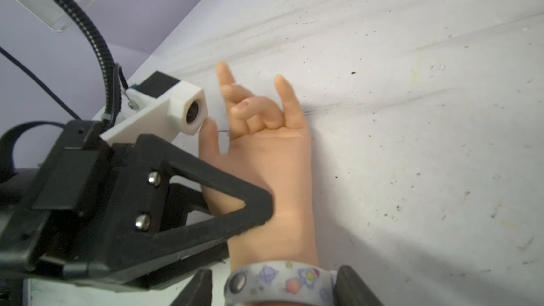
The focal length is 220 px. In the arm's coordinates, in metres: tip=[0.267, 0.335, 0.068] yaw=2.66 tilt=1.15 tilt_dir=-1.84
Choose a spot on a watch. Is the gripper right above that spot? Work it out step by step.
Watch: pixel (280, 285)
Where the gripper would land: (279, 282)
Gap right in the image ≈ 0.000 m
Gap up in the image ≈ -0.001 m
Image right, in the arm's axes = (cos(yaw), sin(yaw)) = (cos(2.66), sin(2.66)) = (-0.886, 0.463)
Image up, in the arm's axes = (-sin(yaw), cos(yaw)) = (-0.463, -0.886)
Move = gap right × image right + gap up × image up = 0.000 × (-0.886, 0.463) + (-0.001) × (-0.463, -0.886) = (0.000, 0.001) m
New position = tip + move = (0.267, 0.335) + (0.000, 0.001) = (0.267, 0.336) m
Distance to move = √(0.000² + 0.001²) = 0.001 m
Lined up (within 0.02 m)? 0.001 < 0.02, so yes
